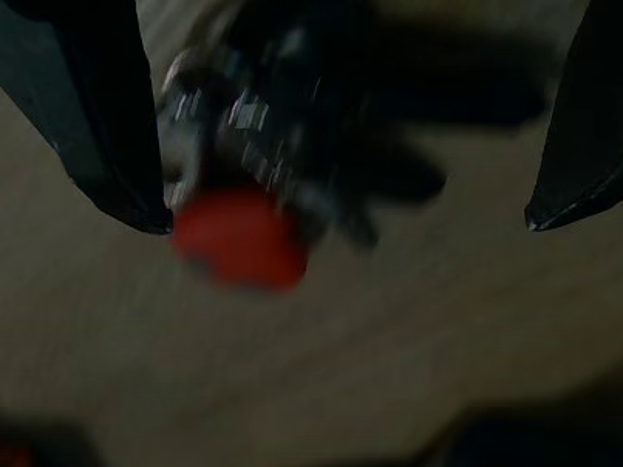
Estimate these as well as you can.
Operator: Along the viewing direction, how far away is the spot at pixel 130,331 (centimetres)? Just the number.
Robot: 22.2
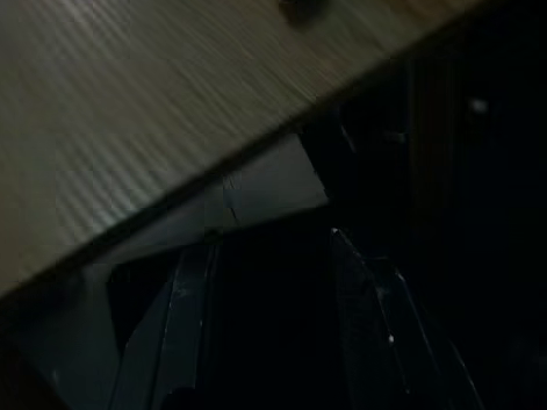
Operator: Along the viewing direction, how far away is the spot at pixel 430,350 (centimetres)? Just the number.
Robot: 7.4
